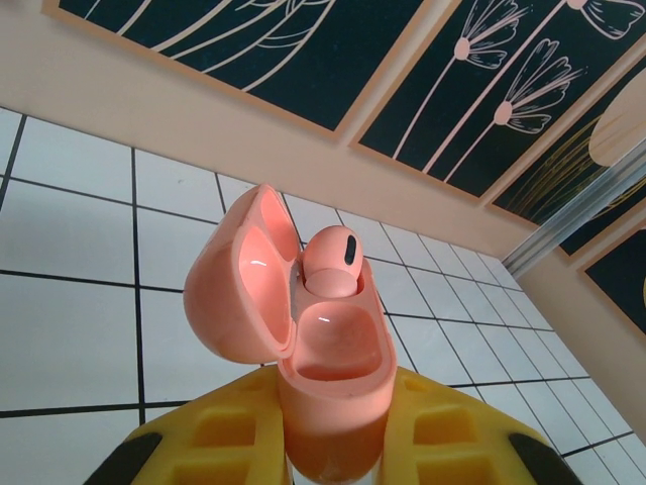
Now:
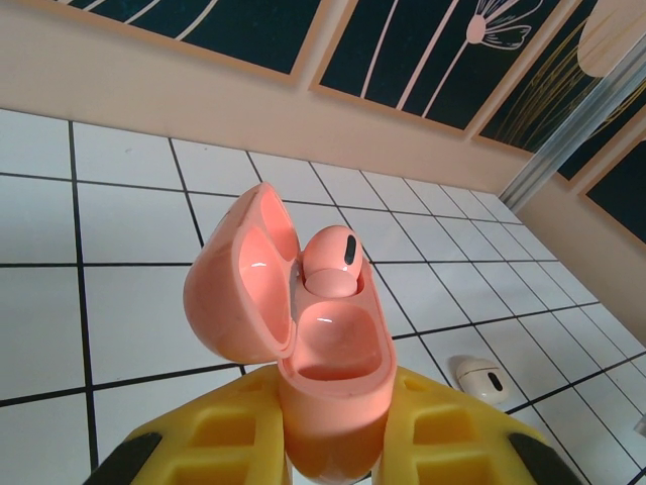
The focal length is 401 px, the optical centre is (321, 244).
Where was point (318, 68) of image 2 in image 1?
[360, 129]
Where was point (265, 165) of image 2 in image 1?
[297, 207]
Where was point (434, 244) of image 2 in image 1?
[442, 301]
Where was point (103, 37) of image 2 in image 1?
[180, 81]
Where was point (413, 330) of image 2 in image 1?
hidden
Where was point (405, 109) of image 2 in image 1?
[430, 173]
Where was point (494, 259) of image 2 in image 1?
[495, 322]
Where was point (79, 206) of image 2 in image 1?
[138, 230]
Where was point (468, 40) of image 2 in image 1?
[495, 122]
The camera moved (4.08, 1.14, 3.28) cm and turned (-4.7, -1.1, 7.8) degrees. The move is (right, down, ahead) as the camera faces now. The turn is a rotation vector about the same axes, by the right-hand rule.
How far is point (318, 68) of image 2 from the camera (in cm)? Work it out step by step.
In image 1: (360, 129)
Lens distortion: small
Corrected for the turn = (360, 129) rotated by (4.7, 1.1, -7.8) degrees = (350, 87)
Disparity in x = 350 - 318 = 32 px
Pixels from centre = 350 - 321 = 29 px
Depth = (focal length * move right - pixels from centre * move ahead) / disparity = (401 * 4.08 - 29 * 3.28) / 32 = (1636.08 - 95.12) / 32 = 1540.96 / 32 = 48.2 cm
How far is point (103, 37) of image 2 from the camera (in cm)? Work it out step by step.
In image 1: (180, 81)
Lens distortion: small
Corrected for the turn = (180, 81) rotated by (4.7, 1.1, -7.8) degrees = (160, 64)
Disparity in x = 160 - 103 = 57 px
Pixels from centre = 160 - 321 = -161 px
Depth = (focal length * move right - pixels from centre * move ahead) / disparity = (401 * 4.08 - (-161) * 3.28) / 57 = (1636.08 - (-528.08)) / 57 = 2164.16 / 57 = 38.0 cm
